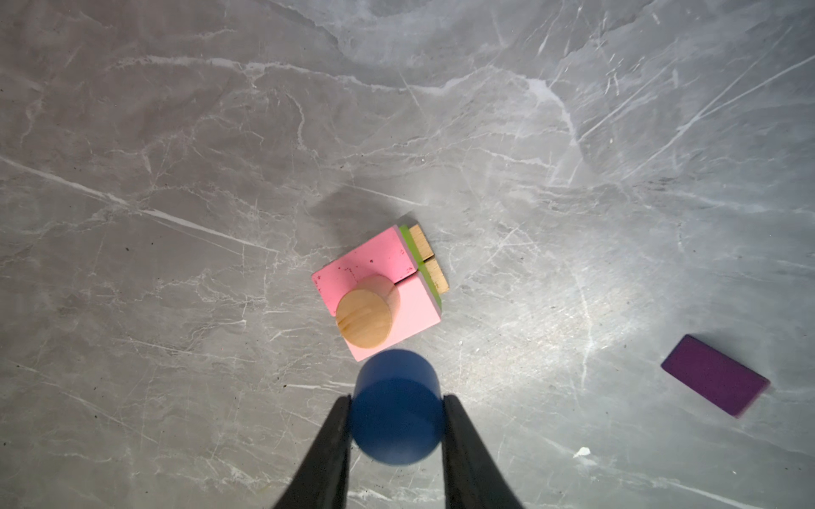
Where along the depth axis is the blue cylinder at [397, 412], counting from the camera (inches)? -> ~3.4 inches.
hey which is further back, the purple block or the tan cylinder at [369, 304] -> The purple block.
Tell me how wide the blue cylinder at [397, 412] is. Use inches. -> ~1.1 inches.
